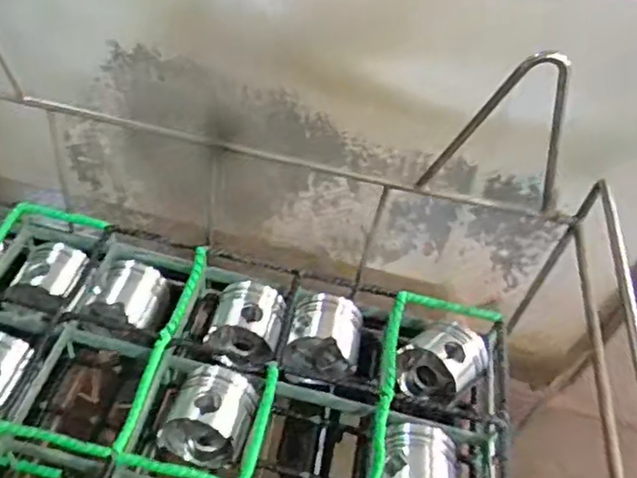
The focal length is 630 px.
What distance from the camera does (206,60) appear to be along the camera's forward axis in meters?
1.313

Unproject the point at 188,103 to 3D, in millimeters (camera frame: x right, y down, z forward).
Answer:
(-288, -290, 1379)

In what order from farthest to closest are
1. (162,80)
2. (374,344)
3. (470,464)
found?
1. (162,80)
2. (374,344)
3. (470,464)

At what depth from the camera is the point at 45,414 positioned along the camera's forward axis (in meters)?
0.717

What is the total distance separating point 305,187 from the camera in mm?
1448

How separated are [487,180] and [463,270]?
0.767 feet

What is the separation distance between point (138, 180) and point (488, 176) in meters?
0.816

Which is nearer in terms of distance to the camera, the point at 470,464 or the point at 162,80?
the point at 470,464

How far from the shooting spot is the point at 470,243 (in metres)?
1.506

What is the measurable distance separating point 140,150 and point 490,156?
78.9 cm

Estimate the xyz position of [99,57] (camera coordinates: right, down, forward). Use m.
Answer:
(-0.467, -0.379, 1.332)

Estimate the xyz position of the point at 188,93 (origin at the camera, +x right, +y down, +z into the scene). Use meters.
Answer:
(-0.284, -0.307, 1.368)

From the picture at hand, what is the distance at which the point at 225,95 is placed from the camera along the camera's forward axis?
135.3cm

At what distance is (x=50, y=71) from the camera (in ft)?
4.397

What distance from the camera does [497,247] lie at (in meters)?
1.508

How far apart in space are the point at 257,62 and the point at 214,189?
358mm

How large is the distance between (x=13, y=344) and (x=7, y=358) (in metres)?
0.021

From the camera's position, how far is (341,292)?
0.846 meters

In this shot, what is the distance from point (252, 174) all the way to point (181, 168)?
0.181m

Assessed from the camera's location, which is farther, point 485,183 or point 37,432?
point 485,183

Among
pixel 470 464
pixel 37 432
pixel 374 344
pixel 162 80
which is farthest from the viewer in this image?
pixel 162 80

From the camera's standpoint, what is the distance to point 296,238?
60.57 inches

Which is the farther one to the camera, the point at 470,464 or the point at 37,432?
the point at 470,464
